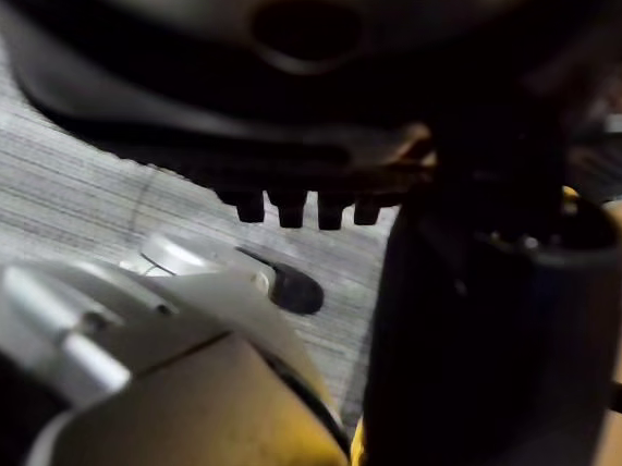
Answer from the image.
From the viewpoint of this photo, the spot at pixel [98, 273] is 10.4 centimeters away.
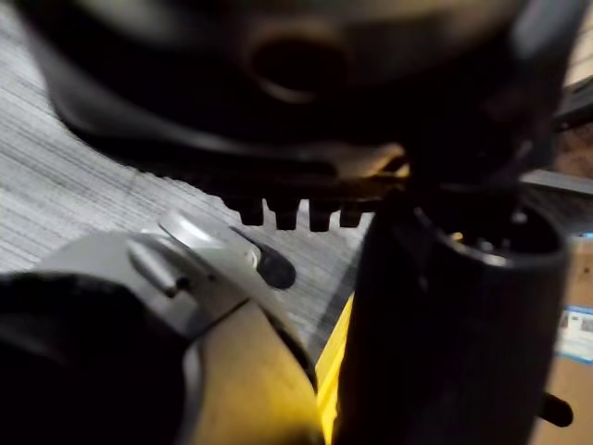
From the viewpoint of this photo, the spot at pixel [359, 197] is 7.8 centimeters away.
